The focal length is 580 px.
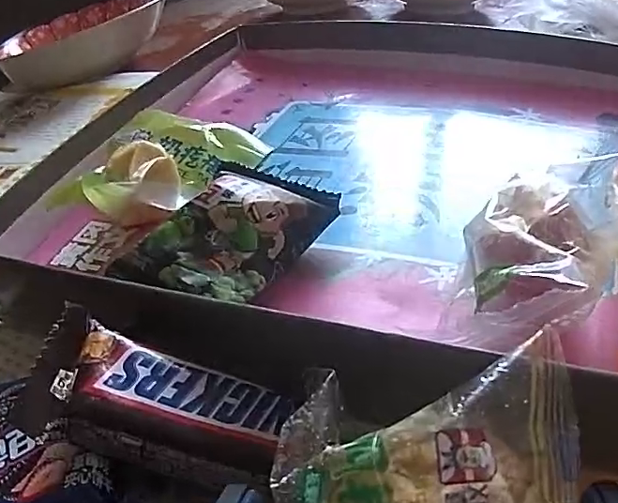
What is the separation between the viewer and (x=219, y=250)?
0.569ft

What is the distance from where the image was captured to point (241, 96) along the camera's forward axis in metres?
0.318

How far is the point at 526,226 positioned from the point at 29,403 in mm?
131

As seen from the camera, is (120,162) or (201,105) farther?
(201,105)

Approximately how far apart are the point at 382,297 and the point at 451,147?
0.098m

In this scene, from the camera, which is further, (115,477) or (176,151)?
(176,151)

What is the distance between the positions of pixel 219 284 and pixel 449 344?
75mm

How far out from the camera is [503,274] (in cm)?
12.5

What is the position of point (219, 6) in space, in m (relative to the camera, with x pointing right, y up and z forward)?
(-0.110, 0.279, 0.611)

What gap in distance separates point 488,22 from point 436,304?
36.0cm

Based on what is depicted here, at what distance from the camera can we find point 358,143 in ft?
0.838

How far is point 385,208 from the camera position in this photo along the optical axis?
211mm

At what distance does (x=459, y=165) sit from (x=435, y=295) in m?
0.079

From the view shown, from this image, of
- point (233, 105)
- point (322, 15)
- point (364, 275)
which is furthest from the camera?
point (322, 15)

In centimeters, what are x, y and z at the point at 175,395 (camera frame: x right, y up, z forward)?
(-3.3, -3.3, 13.3)

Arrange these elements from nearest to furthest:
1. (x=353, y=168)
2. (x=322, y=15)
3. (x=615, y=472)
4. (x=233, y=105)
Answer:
(x=615, y=472) < (x=353, y=168) < (x=233, y=105) < (x=322, y=15)

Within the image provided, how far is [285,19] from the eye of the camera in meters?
0.506

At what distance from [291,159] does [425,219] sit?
7.8cm

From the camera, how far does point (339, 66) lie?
32.9cm

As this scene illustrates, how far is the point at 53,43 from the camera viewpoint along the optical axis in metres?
0.408

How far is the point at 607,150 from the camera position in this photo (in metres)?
0.226

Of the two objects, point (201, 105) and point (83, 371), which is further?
point (201, 105)

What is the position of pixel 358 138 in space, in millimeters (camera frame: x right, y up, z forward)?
(21, 52, 260)
